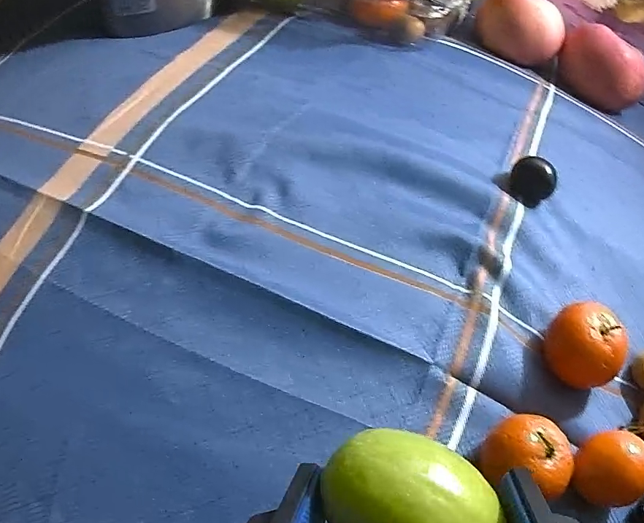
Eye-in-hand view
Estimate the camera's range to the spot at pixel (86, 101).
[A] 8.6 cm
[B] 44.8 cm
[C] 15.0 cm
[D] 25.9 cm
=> D
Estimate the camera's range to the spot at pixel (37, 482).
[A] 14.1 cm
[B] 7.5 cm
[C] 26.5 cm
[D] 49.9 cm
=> A
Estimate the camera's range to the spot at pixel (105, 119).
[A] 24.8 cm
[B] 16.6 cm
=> A
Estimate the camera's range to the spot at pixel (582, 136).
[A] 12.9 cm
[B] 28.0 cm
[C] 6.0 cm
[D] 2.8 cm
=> B
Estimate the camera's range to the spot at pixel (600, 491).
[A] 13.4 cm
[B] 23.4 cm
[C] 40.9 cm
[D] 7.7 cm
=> A
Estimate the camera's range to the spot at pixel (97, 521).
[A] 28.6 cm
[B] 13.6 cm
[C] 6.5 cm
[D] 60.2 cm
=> B
